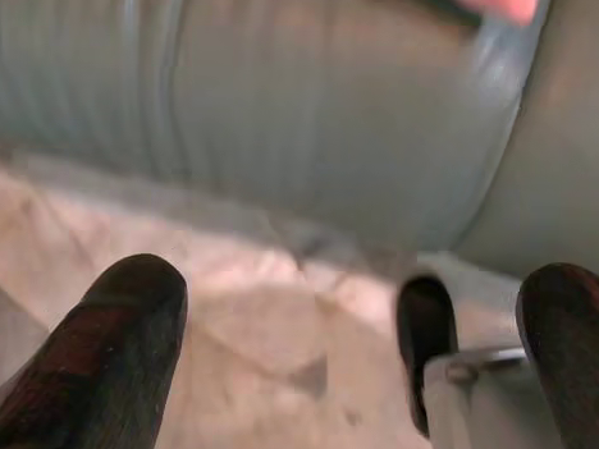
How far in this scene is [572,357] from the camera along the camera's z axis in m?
0.08

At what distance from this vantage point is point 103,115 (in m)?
0.25

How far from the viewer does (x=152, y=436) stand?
0.09 metres

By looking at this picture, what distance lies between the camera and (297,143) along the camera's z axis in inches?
9.11

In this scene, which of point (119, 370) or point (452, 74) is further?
point (452, 74)

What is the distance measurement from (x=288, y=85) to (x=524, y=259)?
0.13 metres

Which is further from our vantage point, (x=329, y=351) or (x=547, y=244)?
(x=329, y=351)

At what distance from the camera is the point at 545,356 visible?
0.09 m

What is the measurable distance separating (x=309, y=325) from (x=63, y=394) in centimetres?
61.5

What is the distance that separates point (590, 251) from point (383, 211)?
0.09m

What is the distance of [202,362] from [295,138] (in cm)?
51.8

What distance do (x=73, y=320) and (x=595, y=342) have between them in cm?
7.7

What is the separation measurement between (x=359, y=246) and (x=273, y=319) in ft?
0.48

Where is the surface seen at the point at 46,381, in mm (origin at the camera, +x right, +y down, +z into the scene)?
(-30, 19, 62)

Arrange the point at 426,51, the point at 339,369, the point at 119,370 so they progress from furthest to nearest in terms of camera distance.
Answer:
the point at 339,369 → the point at 426,51 → the point at 119,370

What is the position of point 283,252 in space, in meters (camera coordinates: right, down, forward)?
(-0.020, 0.037, 0.676)

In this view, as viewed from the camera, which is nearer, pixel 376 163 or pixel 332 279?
pixel 376 163

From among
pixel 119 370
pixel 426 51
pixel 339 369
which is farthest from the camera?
pixel 339 369

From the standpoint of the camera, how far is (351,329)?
656mm

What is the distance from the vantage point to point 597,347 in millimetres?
74

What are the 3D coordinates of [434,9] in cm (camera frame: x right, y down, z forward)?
(5.3, -8.4, 20.5)

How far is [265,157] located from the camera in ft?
0.79

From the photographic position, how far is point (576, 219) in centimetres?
21.9
